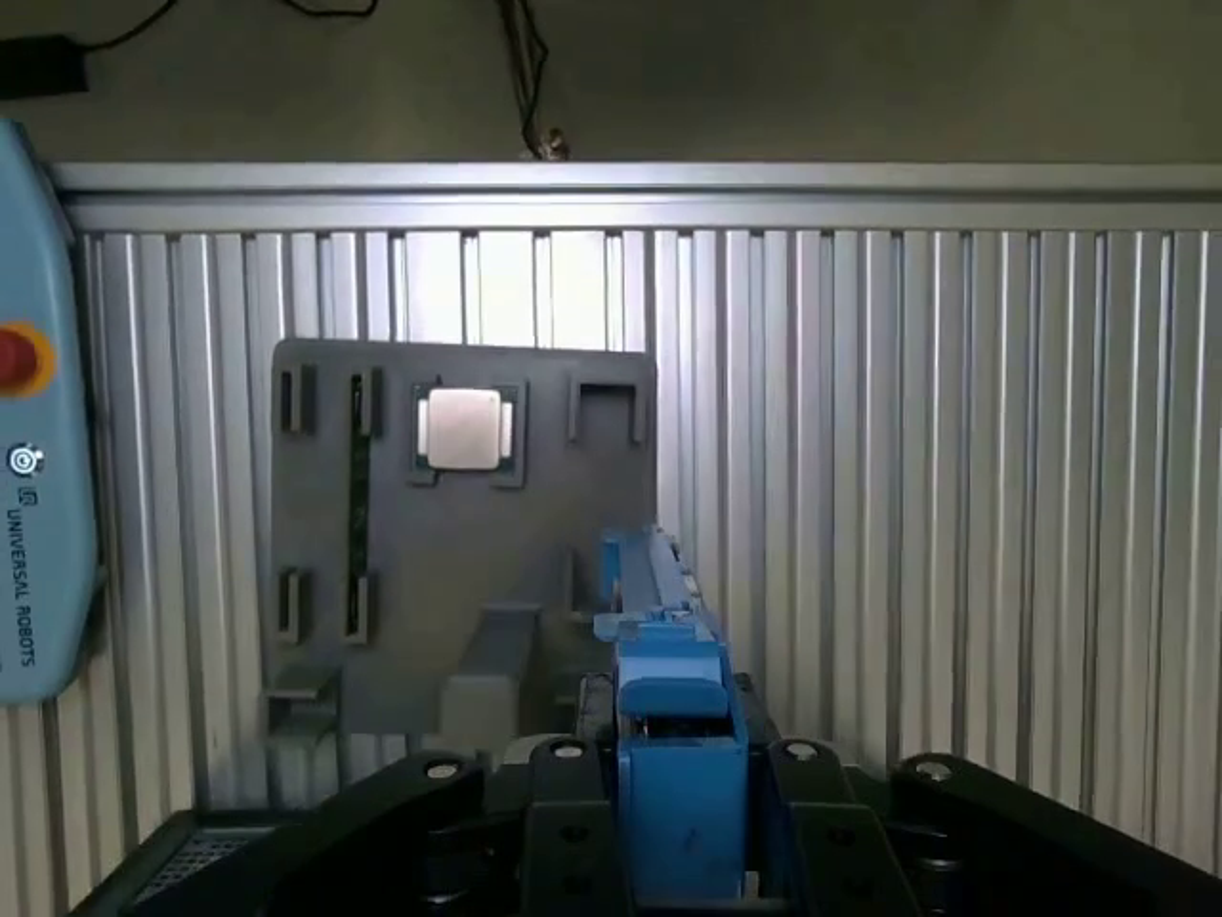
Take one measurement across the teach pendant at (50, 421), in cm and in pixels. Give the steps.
Physical size: about 26.2 cm
Edge pixels: (50, 178), (50, 698)
Apparent size = 698 - 178 = 520 px
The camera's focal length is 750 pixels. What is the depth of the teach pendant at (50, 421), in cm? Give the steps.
Distance = focal length * physical size / apparent size = 750 * 26.2 / 520 = 37.8 cm
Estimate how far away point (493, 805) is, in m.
0.101
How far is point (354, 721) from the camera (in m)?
0.415
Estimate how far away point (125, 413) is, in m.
0.402
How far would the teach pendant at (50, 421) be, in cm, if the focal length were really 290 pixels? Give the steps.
Distance = focal length * physical size / apparent size = 290 * 26.2 / 520 = 14.6 cm
